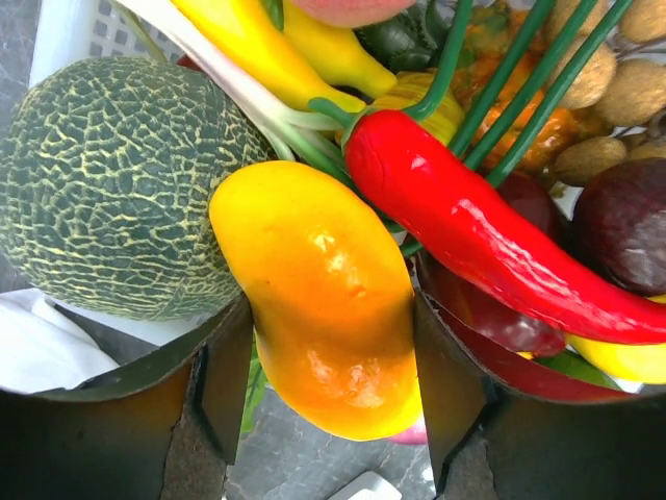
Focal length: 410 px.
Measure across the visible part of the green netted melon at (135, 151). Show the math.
Actual size ≈ 10.0 cm
Edge pixels: (98, 312), (156, 63)
Size in pixels = √((156 − 98)² + (312 − 63)²) = 256 px
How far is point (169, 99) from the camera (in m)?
0.146
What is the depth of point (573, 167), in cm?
17.5
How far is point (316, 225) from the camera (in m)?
0.128
